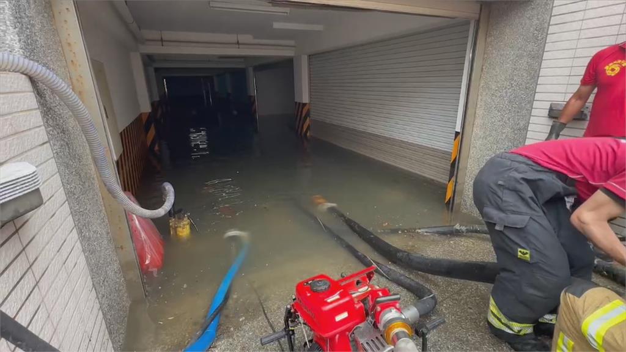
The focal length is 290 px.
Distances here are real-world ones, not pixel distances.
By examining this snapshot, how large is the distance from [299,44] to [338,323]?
7.74 meters

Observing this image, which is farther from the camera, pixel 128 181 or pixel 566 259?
pixel 128 181

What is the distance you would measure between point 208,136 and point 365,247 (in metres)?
7.74

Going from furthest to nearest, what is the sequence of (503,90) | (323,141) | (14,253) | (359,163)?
(323,141), (359,163), (503,90), (14,253)

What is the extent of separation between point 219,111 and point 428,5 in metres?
17.4

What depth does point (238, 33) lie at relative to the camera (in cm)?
693

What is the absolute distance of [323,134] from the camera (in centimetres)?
836

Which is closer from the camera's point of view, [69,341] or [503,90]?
[69,341]

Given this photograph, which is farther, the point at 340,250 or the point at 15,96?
the point at 340,250

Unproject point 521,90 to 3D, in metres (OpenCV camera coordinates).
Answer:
(2.02, -0.83, 2.81)

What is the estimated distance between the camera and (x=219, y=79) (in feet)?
79.2

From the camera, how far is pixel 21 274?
0.97m

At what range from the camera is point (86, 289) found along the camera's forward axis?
1.45m

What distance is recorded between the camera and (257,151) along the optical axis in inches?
276

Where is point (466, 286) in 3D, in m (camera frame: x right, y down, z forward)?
(1.21, 0.87, 2.29)

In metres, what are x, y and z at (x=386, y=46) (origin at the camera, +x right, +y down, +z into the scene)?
(1.36, -2.42, 5.43)

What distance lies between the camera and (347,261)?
2695 millimetres

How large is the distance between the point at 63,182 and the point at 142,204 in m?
2.91

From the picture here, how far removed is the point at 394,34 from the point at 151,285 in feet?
15.2

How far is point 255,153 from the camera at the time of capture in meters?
6.84

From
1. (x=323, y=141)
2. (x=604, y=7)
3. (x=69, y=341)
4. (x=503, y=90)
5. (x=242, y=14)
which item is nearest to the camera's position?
(x=69, y=341)

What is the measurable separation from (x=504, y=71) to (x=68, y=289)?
376cm

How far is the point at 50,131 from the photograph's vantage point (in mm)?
1335
